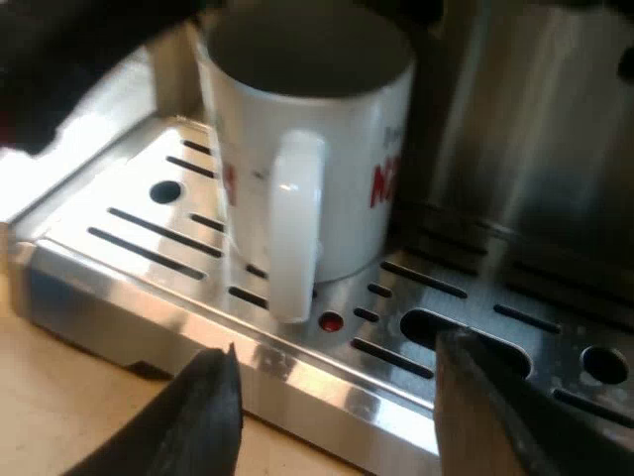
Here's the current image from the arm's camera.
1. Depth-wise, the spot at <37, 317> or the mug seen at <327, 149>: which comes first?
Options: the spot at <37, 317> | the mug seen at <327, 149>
the mug seen at <327, 149>
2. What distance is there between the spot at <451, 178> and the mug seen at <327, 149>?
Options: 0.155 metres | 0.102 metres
0.102 metres
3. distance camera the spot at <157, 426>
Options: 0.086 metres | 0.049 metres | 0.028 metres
0.086 metres
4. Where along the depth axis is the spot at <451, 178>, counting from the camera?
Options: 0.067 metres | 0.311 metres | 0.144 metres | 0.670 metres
0.311 metres
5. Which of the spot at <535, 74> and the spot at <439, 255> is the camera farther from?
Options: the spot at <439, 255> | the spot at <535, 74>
the spot at <439, 255>
